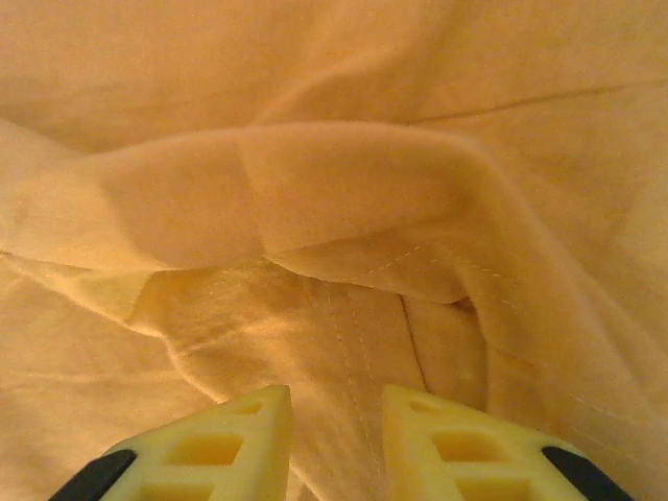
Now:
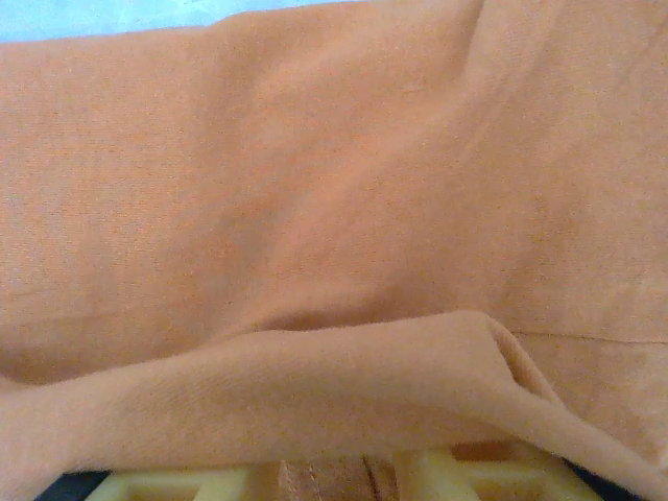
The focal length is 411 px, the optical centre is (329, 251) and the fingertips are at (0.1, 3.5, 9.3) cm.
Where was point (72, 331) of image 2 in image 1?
[145, 118]
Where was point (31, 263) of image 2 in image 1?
[115, 63]
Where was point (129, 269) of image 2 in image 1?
[192, 65]
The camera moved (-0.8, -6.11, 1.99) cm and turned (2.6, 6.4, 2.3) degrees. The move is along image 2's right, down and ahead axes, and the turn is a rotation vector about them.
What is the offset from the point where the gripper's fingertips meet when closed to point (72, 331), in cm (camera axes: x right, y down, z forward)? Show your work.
In image 1: (145, 118)
Lens distortion: small
Without the rotation = (145, 118) rotated by (-2.6, -6.4, -2.3) degrees = (85, 140)
Disparity in y = 140 - 331 = -191 px
Pixels from centre = 140 - 251 = -111 px
Depth = (focal length * move down - pixels from centre * move ahead) / disparity = (411 * (-6.11) - (-111) * 1.99) / (-191) = (-2511.21 - (-220.89)) / (-191) = -2290.32 / (-191) = 12.0 cm
Right of the camera = (x - centre x) * depth / focal length = (72 - 329) * 12.0 / 411 = -7.5 cm
Down from the camera = (y - centre y) * depth / focal length = (331 - 251) * 12.0 / 411 = 2.3 cm
From the fingertips = (right, down, depth) - fingertips = (-7.5, 2.3, 12.0) - (0.1, 3.5, 9.3) = (-7.6, -1.2, 2.7) cm
Between the fingers? no
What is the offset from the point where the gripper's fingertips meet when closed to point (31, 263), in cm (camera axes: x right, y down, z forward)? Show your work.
In image 1: (115, 63)
Lens distortion: small
Without the rotation = (115, 63) rotated by (-2.6, -6.4, -2.3) degrees = (50, 83)
Disparity in y = 83 - 263 = -180 px
Pixels from centre = 83 - 251 = -168 px
Depth = (focal length * move down - pixels from centre * move ahead) / disparity = (411 * (-6.11) - (-168) * 1.99) / (-180) = (-2511.21 - (-334.32)) / (-180) = -2176.89 / (-180) = 12.1 cm
Right of the camera = (x - centre x) * depth / focal length = (31 - 329) * 12.1 / 411 = -8.8 cm
Down from the camera = (y - centre y) * depth / focal length = (263 - 251) * 12.1 / 411 = 0.4 cm
From the fingertips = (right, down, depth) - fingertips = (-8.8, 0.4, 12.1) - (0.1, 3.5, 9.3) = (-8.9, -3.1, 2.8) cm
Between the fingers? no
